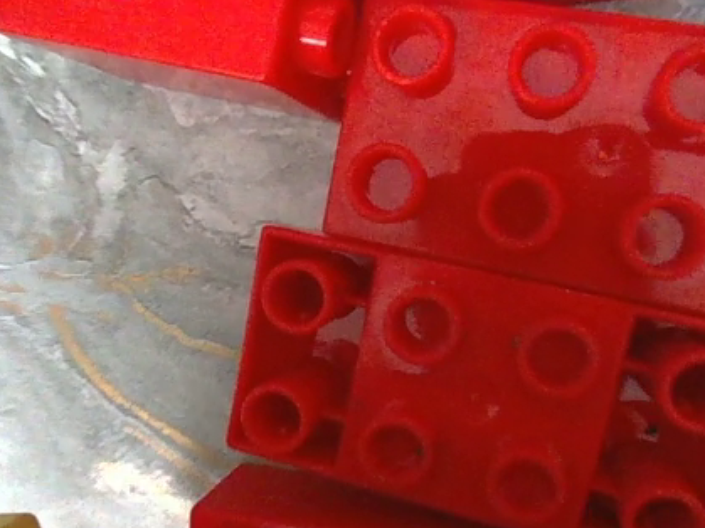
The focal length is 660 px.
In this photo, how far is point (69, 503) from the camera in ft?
0.39

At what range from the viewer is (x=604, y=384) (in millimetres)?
78

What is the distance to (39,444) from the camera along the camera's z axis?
12.0cm

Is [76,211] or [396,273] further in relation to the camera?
[76,211]

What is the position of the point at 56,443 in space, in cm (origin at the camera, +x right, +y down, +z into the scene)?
(-5.5, 3.3, 11.9)

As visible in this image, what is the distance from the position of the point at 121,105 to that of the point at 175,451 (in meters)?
0.06

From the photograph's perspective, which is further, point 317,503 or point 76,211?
point 76,211

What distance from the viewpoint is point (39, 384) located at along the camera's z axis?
4.69 inches

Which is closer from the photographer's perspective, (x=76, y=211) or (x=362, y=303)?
(x=362, y=303)

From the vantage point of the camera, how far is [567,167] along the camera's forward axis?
0.08 meters

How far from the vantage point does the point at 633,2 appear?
0.09 m

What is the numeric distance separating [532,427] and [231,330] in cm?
5.2

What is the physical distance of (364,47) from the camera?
81 mm

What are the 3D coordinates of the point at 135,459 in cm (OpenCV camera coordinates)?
(-3.9, 3.5, 11.5)

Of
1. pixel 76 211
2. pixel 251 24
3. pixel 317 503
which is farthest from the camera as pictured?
pixel 76 211

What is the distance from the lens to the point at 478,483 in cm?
8.2

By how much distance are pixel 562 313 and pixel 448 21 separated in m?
0.04

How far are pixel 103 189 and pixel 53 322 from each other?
0.086ft

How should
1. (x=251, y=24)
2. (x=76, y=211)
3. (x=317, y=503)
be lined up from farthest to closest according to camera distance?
1. (x=76, y=211)
2. (x=317, y=503)
3. (x=251, y=24)

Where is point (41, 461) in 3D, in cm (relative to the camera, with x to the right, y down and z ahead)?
(-5.8, 3.7, 12.0)

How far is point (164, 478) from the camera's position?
0.11 metres

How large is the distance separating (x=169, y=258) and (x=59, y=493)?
5.0 centimetres

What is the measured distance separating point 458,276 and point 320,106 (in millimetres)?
30
